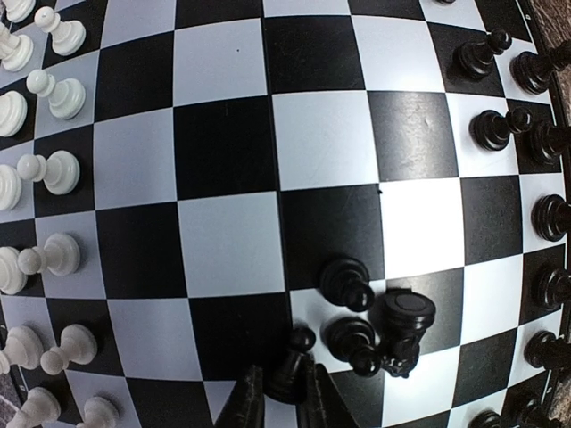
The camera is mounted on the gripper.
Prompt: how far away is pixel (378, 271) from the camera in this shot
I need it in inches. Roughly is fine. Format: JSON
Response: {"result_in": 4}

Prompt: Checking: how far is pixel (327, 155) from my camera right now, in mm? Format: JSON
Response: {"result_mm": 94}

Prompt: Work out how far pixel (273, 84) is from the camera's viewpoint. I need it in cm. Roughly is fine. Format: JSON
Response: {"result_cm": 9}

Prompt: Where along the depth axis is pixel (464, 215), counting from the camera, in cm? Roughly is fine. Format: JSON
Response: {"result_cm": 9}

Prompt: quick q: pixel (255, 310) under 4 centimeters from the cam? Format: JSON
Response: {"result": false}

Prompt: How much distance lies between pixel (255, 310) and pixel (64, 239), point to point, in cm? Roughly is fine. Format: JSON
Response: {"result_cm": 7}

